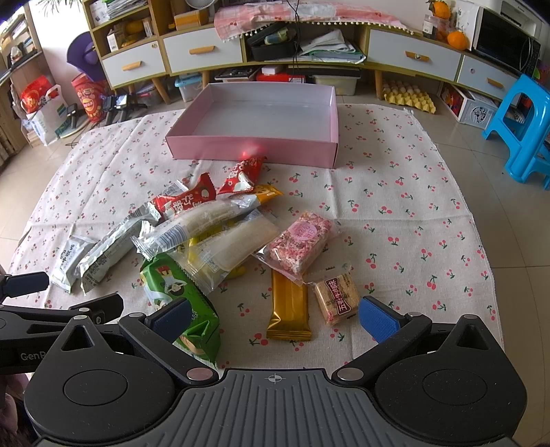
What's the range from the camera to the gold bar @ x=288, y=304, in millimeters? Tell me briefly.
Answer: Estimated at 231 mm.
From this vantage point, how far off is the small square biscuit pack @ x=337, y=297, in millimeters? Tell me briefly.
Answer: Depth: 223 mm.
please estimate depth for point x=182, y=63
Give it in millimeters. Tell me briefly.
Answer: Looks like 944 mm.
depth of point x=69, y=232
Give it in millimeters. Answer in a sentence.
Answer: It's 309 mm away.
